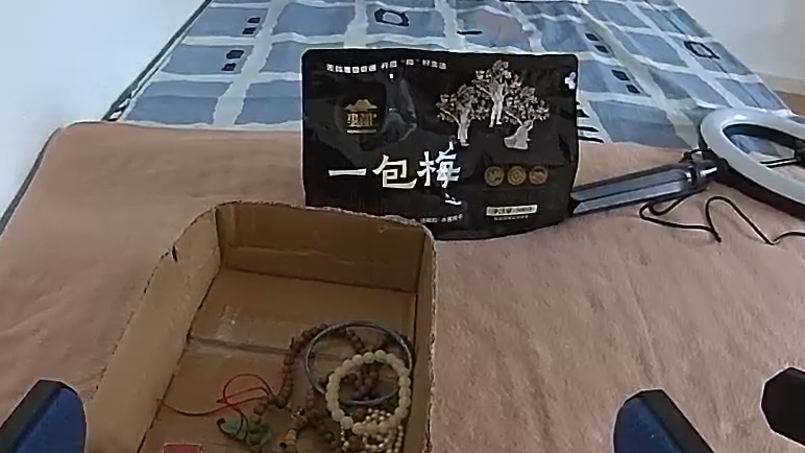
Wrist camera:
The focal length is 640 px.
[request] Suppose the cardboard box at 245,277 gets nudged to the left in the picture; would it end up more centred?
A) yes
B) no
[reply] B
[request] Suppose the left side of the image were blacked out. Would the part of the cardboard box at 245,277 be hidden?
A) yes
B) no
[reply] A
